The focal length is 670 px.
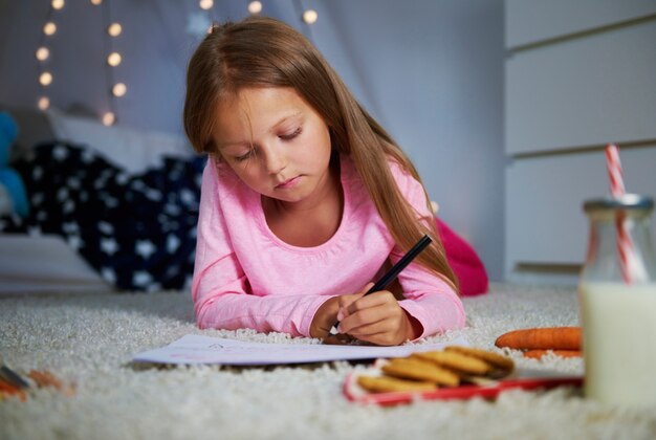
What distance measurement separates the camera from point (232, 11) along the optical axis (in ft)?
8.59

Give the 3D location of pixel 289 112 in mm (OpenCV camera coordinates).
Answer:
(-52, -146, 909)

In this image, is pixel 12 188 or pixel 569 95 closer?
pixel 569 95

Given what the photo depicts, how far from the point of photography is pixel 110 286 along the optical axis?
1.94 metres

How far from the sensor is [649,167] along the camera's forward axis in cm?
166

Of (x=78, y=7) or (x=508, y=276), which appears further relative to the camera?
(x=78, y=7)

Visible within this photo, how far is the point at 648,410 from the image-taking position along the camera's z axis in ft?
1.50

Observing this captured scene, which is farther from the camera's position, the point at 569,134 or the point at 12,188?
the point at 12,188

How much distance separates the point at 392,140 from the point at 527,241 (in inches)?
39.6

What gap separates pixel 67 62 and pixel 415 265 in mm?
2604

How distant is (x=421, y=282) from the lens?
37.8 inches

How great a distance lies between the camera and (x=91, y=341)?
857mm

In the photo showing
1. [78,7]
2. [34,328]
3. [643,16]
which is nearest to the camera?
[34,328]

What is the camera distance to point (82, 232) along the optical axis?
199 centimetres

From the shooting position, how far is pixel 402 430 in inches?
17.3

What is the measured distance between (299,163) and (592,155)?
1166 mm

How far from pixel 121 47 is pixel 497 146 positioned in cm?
184

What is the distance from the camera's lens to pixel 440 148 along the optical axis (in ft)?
7.61

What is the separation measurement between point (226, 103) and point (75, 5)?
8.05ft

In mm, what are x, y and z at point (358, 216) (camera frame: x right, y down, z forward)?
(49, -6, 1072)

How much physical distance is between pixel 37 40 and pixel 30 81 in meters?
0.18

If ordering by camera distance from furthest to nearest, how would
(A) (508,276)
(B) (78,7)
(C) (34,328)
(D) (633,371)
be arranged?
1. (B) (78,7)
2. (A) (508,276)
3. (C) (34,328)
4. (D) (633,371)

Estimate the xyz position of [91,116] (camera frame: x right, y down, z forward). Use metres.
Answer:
(-1.11, -0.48, 3.13)
